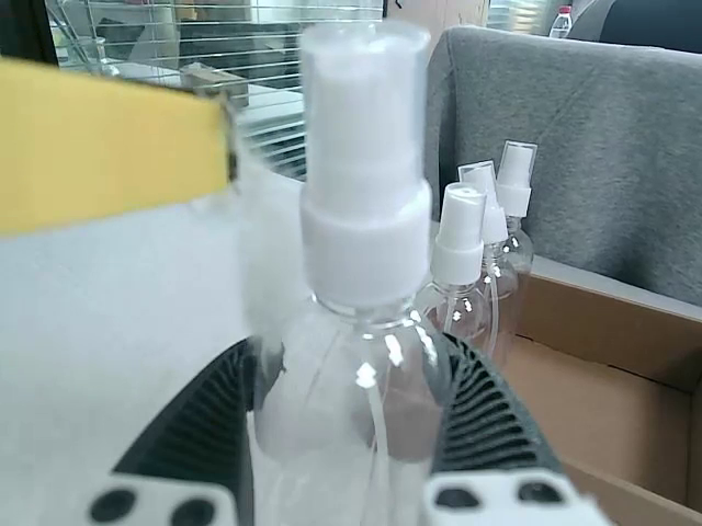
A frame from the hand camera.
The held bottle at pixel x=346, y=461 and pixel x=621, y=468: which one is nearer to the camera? the held bottle at pixel x=346, y=461
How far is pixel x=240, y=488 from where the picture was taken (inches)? 3.3in
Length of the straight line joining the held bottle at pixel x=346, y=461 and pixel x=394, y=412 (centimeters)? 1.4cm
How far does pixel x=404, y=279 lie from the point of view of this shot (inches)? 3.5in
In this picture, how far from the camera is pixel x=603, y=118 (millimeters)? 412mm
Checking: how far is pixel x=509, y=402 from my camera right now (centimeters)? 9.4cm
